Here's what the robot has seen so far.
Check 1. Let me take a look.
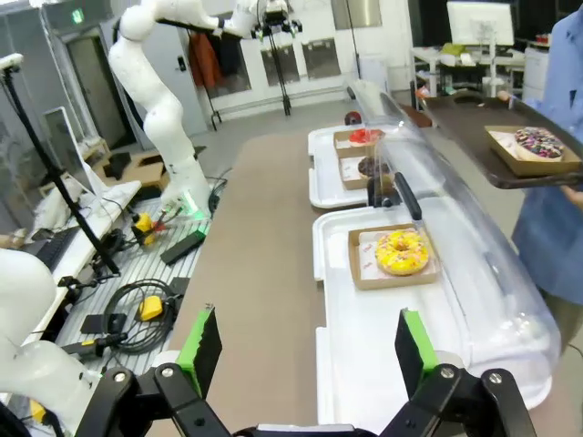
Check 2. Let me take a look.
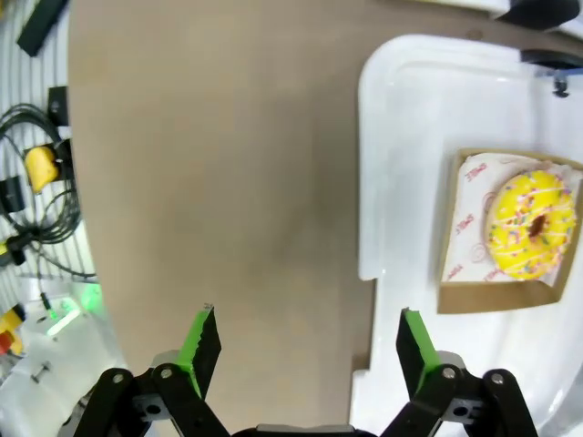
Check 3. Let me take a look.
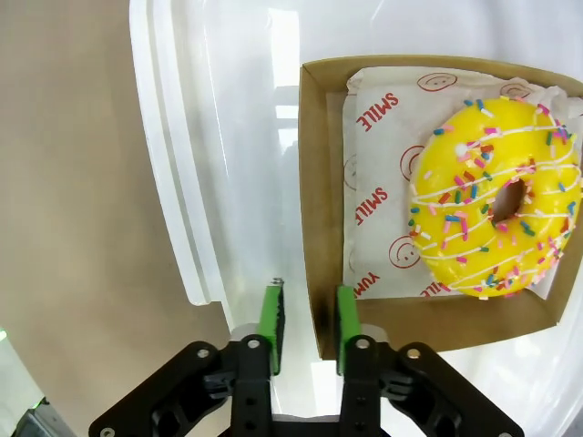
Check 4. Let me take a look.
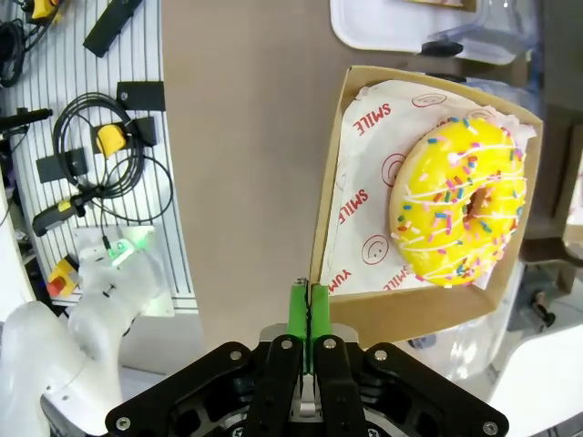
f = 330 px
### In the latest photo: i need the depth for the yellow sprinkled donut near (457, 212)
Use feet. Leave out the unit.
0.5

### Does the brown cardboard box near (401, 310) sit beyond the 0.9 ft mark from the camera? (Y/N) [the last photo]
N

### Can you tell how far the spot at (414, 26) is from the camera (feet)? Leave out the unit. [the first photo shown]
11.9

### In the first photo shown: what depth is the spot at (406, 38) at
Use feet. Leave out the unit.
12.3

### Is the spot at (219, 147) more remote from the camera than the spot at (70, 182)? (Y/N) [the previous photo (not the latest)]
N

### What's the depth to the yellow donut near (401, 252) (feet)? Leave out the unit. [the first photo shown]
1.7

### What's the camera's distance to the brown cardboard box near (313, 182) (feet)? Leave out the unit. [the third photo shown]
0.4

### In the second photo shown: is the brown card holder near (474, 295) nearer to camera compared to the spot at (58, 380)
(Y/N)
Y

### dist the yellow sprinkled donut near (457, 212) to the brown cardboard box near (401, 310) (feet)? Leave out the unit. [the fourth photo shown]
0.2

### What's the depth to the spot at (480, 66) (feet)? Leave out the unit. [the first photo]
8.3

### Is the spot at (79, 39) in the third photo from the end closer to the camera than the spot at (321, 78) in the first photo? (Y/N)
Y

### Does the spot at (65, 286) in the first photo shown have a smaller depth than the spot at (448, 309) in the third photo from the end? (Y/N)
N

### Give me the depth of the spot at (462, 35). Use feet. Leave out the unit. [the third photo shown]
0.4

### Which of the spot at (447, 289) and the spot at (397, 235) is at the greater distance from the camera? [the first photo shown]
spot at (397, 235)

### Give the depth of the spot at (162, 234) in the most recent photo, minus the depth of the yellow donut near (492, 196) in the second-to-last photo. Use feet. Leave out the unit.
1.9

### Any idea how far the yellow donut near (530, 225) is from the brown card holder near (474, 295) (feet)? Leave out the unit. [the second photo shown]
0.3

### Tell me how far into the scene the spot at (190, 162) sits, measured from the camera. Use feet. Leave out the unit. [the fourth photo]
1.6

